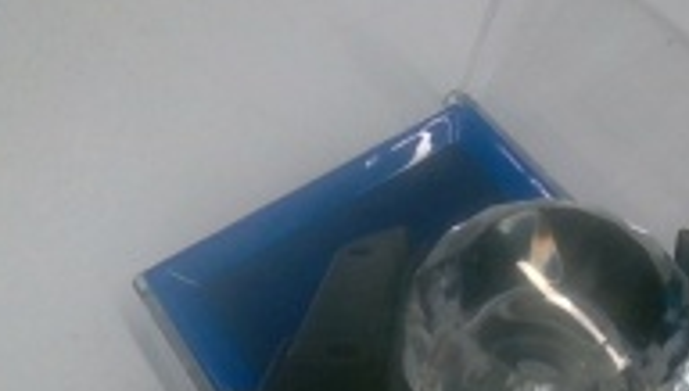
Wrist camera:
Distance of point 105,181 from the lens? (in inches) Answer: The camera's distance to point 105,181 comes out to 8.1 inches.
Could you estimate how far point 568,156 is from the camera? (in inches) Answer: The distance from the camera to point 568,156 is 7.7 inches.
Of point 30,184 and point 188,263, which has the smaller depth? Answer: Out of point 30,184 and point 188,263, closest to the camera is point 188,263.
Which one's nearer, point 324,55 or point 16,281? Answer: Of point 324,55 and point 16,281, the one in front from the camera's view is point 16,281.
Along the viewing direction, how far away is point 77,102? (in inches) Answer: Looking through the camera, point 77,102 is about 8.8 inches away.
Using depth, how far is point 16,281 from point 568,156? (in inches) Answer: Between point 16,281 and point 568,156, the distance is 5.3 inches.
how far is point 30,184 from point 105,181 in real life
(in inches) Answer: Taking depth into account, point 105,181 and point 30,184 are 0.7 inches apart.
